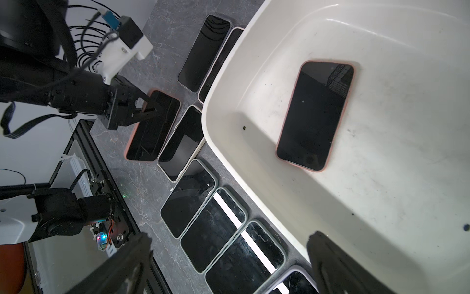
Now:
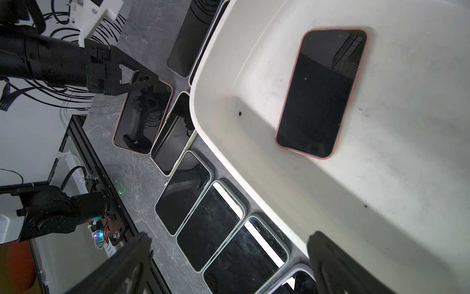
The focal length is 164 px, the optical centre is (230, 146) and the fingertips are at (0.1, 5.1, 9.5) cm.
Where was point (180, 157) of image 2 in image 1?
[187, 164]
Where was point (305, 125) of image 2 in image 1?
[302, 141]
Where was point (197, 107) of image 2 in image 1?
[208, 122]
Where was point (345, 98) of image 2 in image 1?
[335, 120]
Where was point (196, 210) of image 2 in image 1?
[200, 214]
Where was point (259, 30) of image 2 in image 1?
[264, 57]
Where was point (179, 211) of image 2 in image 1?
[183, 215]
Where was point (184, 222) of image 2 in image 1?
[188, 225]
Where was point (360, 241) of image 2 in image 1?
[348, 245]
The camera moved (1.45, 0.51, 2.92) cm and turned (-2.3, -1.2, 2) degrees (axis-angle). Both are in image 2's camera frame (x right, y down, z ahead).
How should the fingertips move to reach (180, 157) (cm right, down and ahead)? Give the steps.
Match in image 1: (187, 164)
Lens distortion: small
Corrected for the turn = (187, 164) rotated by (2.3, 1.2, -2) degrees = (191, 159)
Shift in x = 191 - 180 = 11 px
Pixels from centre = 191 - 230 = -39 px
Depth = (focal length × move right - pixels from centre × move ahead) / shift = (164 × 1.45 - (-39) × 2.92) / 11 = (237.8 - (-113.88)) / 11 = 351.68 / 11 = 32.0 cm
Right of the camera ≈ -9.7 cm
Down from the camera ≈ 1.9 cm
From the fingertips = (right, down, depth) - fingertips = (-9.7, 1.9, 32.0) - (0.1, 5.1, 9.5) = (-9.8, -3.2, 22.5) cm
Would closing now pinch that exact spot? no
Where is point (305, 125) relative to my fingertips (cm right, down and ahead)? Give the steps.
Match in image 1: (302, 141)
Lens distortion: small
Corrected for the turn = (302, 141) rotated by (2.3, 1.2, -2) degrees = (306, 132)
Shift in y = 132 - 125 = 7 px, too small to triangulate
Estimated depth ≈ 21.7 cm
Right of the camera ≈ 9.9 cm
Down from the camera ≈ -2.6 cm
From the fingertips = (right, down, depth) - fingertips = (9.9, -2.6, 21.7) - (0.1, 5.1, 9.5) = (9.8, -7.7, 12.2) cm
Would closing now pinch that exact spot? no
